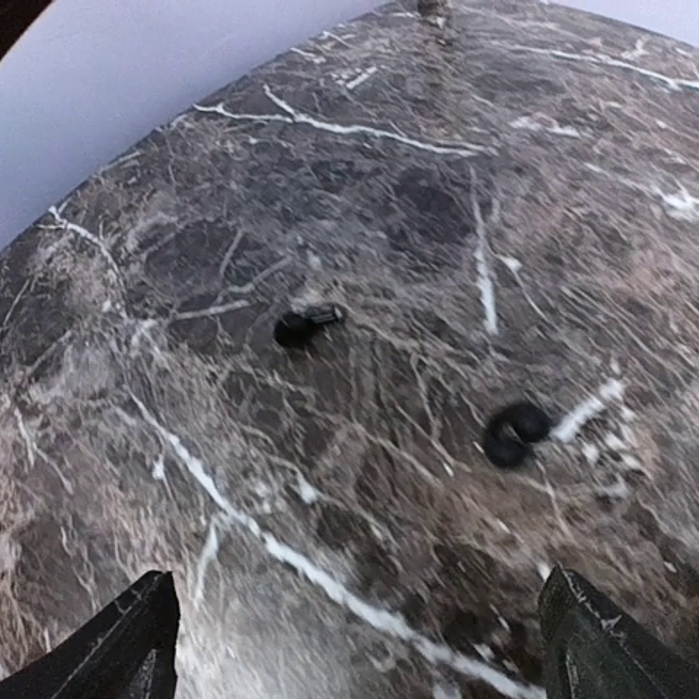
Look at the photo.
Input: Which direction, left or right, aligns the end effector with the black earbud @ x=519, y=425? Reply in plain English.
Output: For alignment with the black earbud @ x=519, y=425, the direction of travel is right.
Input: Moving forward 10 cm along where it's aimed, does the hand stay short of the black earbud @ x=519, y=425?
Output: No.
